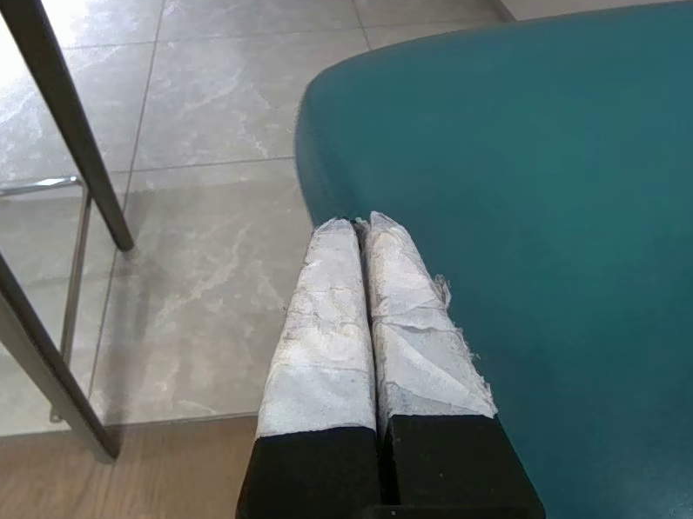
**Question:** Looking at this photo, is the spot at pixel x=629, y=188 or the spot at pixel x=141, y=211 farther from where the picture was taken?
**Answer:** the spot at pixel x=141, y=211

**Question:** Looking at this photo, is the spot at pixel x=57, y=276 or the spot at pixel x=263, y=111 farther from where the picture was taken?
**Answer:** the spot at pixel x=263, y=111

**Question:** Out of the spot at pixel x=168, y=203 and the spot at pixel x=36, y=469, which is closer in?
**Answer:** the spot at pixel x=36, y=469

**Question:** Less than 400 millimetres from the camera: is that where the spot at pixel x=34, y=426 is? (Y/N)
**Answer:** N

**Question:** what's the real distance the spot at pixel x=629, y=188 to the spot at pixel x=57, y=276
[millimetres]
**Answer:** 1027 millimetres

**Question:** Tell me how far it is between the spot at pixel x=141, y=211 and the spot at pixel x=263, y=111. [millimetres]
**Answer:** 430 millimetres

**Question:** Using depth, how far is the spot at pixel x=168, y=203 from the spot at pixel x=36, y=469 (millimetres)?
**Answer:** 578 millimetres

